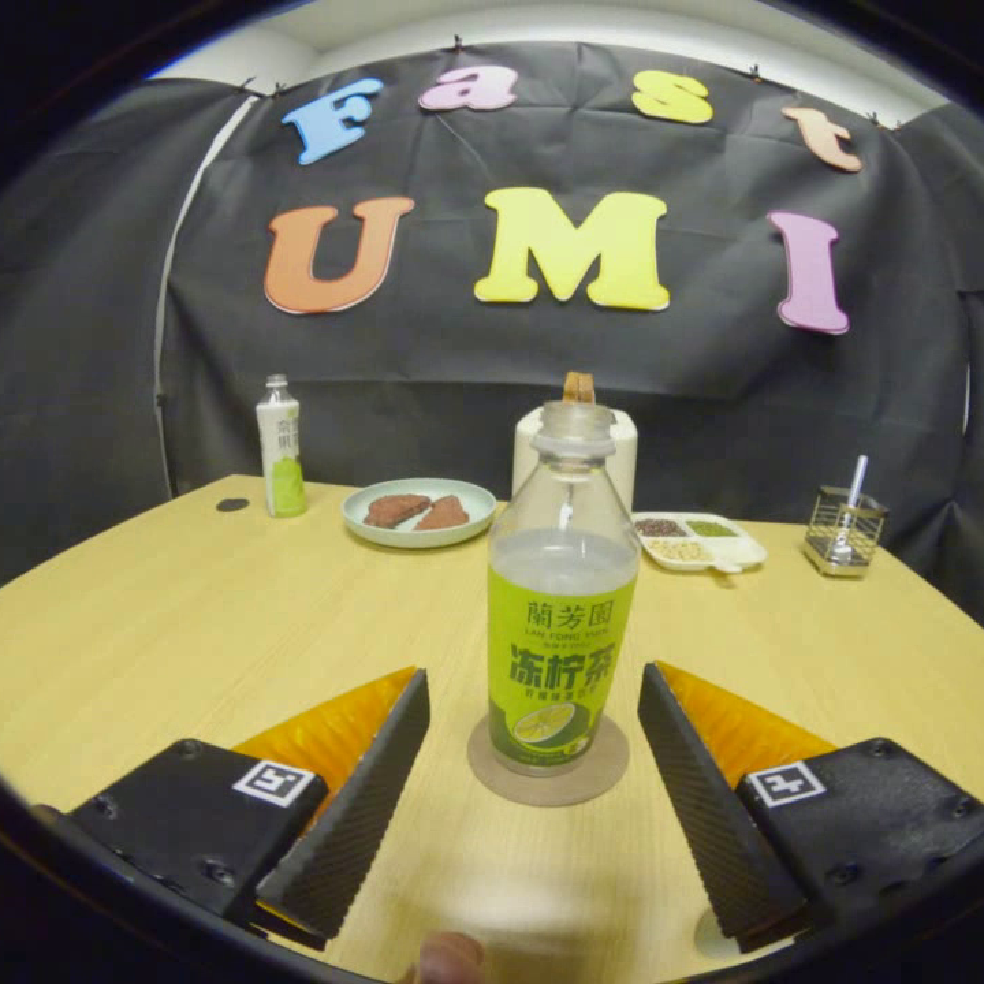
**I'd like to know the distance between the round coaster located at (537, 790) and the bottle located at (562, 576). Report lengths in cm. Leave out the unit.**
14.1

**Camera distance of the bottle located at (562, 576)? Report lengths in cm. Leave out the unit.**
14.6

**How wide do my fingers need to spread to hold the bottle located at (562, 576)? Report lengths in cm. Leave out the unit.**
5.2

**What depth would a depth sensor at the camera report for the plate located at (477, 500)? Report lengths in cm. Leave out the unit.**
58.6

